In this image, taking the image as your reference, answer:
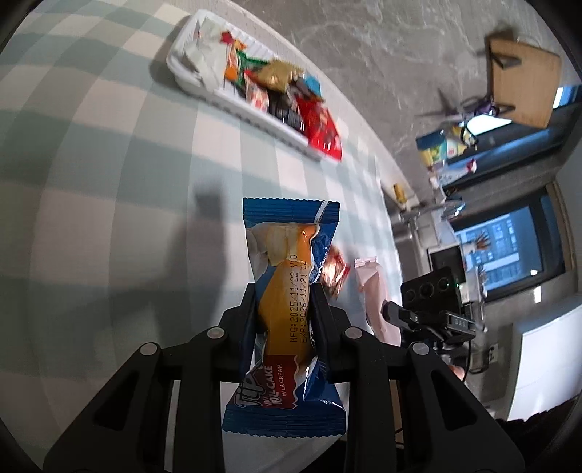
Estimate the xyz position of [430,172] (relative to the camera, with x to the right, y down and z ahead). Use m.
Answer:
(0.651, -0.282, 0.830)

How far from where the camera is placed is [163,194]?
0.470 feet

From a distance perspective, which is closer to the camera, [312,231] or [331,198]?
[312,231]

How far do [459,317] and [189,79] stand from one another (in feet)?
1.130

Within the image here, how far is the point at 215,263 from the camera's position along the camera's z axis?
0.163 metres

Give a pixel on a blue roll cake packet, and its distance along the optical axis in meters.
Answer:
(287, 309), 0.097 meters

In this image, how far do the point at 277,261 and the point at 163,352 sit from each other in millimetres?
67

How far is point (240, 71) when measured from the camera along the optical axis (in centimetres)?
21.7

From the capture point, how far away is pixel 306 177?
303mm

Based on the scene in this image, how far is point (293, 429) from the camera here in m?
0.067

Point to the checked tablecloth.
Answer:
[91, 164]

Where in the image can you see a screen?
(509, 247)

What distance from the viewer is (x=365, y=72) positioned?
0.364 metres

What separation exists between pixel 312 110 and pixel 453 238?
1.204 metres

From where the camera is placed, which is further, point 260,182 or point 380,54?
point 380,54

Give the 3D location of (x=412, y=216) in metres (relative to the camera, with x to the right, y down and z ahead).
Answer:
(0.633, -0.094, 0.991)

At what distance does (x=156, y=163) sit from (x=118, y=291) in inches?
3.77

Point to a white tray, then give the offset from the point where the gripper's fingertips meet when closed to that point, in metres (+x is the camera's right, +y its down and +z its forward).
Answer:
[201, 90], offset (-0.081, -0.175, 0.045)

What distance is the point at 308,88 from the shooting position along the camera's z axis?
0.283 metres

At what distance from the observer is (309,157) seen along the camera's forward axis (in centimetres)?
32.5

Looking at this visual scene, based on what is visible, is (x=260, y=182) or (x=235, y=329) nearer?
(x=235, y=329)
